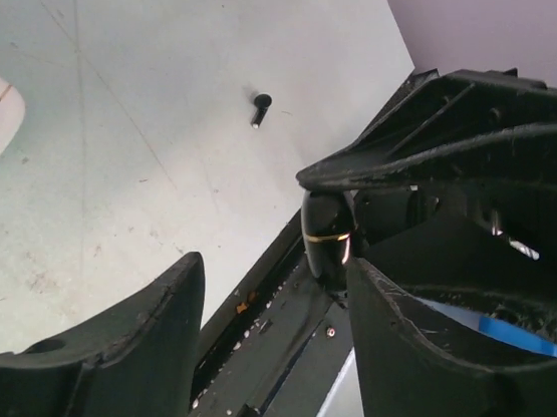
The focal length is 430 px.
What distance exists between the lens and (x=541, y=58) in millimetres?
578

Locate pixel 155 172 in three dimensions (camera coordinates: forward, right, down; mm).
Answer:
(314, -90, -26)

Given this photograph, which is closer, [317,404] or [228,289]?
[228,289]

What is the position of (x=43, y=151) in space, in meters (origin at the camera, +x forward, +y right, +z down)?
(0.263, -0.143, -0.035)

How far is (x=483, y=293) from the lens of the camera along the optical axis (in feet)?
0.546

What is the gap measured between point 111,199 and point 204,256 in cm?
8.3

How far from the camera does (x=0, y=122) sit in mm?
228

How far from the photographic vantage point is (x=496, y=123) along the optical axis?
0.162m

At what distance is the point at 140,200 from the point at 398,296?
238 mm

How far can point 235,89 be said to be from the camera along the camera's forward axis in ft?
1.234

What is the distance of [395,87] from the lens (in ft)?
1.879

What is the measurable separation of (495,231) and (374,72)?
0.387 metres

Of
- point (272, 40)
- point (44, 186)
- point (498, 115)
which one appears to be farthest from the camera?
point (272, 40)

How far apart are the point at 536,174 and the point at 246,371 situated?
28.0 cm

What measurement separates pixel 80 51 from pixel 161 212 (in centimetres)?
11.9

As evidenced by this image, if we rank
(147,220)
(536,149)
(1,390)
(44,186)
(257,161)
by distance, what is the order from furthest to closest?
(257,161)
(147,220)
(44,186)
(536,149)
(1,390)

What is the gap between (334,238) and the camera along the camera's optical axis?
0.166 m

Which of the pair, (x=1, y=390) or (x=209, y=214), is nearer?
(x=1, y=390)

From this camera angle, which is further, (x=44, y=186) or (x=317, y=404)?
(x=317, y=404)

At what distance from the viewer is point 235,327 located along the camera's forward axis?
0.352 metres

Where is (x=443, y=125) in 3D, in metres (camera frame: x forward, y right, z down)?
(0.172, 0.066, -0.033)

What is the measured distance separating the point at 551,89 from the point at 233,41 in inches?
11.48

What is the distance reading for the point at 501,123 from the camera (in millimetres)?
160
